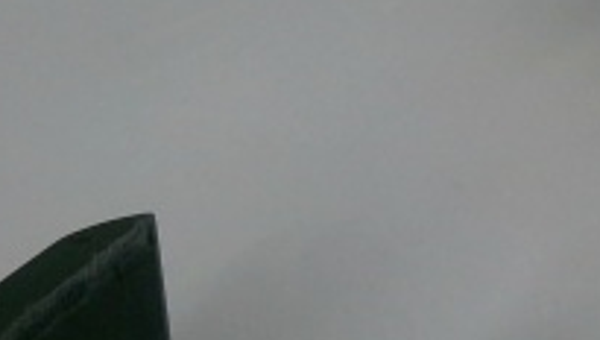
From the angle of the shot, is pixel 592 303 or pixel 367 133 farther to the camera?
pixel 367 133

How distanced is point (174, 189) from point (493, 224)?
4.25 inches

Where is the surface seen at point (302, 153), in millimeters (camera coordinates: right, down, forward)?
(2, -6, 233)

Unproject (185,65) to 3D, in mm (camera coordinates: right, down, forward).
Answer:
(-43, -41, 264)

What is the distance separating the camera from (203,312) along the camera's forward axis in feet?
0.630

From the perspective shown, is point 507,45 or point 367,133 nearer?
point 367,133

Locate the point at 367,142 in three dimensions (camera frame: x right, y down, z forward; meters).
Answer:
(0.026, -0.010, 0.236)

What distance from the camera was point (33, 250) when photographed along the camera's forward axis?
0.208 meters

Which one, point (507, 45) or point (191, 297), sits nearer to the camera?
point (191, 297)

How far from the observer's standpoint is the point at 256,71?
0.862 ft

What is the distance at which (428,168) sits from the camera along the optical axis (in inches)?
8.95

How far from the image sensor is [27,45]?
0.272m

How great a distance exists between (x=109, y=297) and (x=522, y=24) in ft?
0.843

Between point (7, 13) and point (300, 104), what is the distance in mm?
128

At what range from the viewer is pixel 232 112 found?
24.7cm

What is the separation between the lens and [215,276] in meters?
0.200

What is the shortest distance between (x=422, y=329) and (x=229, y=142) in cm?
9.8

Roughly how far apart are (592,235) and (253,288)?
11.5 centimetres

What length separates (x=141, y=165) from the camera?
0.756 ft

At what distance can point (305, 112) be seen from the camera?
0.247 m

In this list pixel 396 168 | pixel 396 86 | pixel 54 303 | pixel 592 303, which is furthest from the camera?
pixel 396 86

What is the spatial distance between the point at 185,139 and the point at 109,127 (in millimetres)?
27

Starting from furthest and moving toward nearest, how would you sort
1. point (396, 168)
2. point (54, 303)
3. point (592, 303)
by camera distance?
1. point (396, 168)
2. point (592, 303)
3. point (54, 303)
